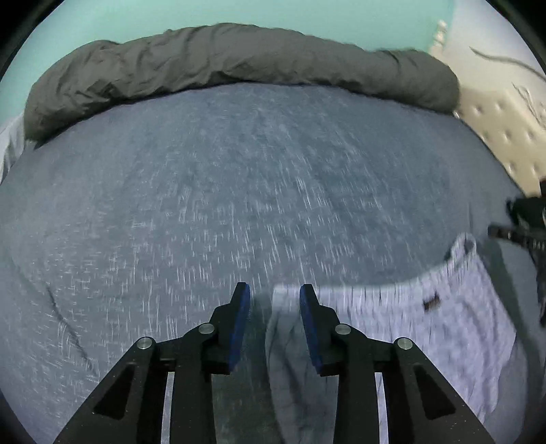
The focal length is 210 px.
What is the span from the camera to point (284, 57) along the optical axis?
438 mm

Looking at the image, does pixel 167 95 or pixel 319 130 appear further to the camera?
pixel 167 95

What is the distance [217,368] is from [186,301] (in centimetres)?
10.9

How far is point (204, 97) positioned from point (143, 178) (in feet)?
0.94

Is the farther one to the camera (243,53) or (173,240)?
(243,53)

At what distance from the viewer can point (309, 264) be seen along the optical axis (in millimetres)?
190

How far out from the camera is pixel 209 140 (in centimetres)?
29.1

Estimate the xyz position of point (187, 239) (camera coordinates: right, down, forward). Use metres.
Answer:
(-0.084, 0.007, 0.191)

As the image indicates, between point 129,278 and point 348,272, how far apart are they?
20.7cm

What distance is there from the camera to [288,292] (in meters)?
0.17

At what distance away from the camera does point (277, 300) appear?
0.17 meters

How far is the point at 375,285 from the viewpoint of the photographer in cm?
18.3

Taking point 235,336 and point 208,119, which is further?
point 208,119

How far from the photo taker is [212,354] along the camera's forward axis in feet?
0.22

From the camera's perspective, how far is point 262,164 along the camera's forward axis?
0.879 feet

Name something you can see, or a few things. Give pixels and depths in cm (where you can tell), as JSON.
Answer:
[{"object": "cream tufted headboard", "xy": [505, 126]}, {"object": "grey-blue bedspread", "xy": [239, 191], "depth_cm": 23.3}, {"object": "rolled dark grey duvet", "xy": [239, 65], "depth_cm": 41.6}]

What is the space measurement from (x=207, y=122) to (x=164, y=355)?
366 millimetres

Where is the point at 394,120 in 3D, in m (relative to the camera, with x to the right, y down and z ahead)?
(0.342, -0.314, 0.462)
